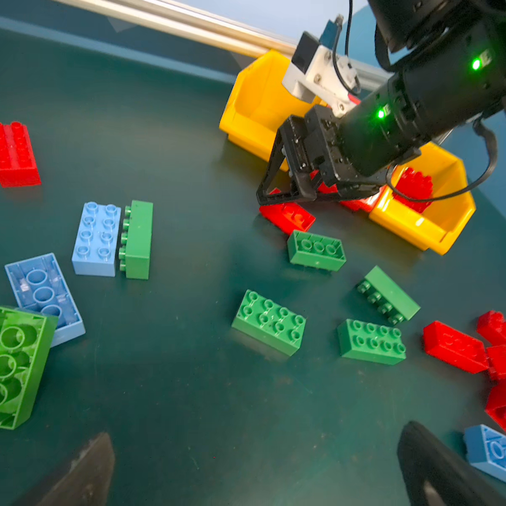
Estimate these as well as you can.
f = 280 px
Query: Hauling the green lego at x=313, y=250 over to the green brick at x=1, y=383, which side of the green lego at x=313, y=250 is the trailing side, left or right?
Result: Right
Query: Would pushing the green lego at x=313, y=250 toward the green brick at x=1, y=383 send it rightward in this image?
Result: No
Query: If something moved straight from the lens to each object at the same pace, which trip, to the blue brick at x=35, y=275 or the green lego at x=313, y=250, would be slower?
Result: The green lego
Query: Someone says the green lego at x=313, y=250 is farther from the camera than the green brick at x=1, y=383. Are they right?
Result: Yes
